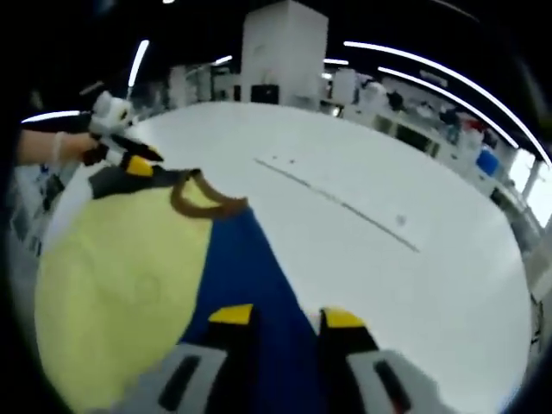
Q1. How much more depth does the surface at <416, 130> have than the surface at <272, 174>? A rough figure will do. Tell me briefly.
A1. By about 1230 millimeters.

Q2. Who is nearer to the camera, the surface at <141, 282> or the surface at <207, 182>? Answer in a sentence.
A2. It looks like the surface at <141, 282> is nearer.

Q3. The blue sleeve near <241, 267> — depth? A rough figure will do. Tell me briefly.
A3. Roughly 150 millimeters.

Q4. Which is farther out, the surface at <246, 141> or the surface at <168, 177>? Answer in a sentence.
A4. The surface at <246, 141> is deeper.

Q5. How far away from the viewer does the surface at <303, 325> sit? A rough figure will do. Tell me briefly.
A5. Depth: 117 millimeters.

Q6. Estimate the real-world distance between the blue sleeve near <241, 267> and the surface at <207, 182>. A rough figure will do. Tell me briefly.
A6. Close to 155 millimeters.

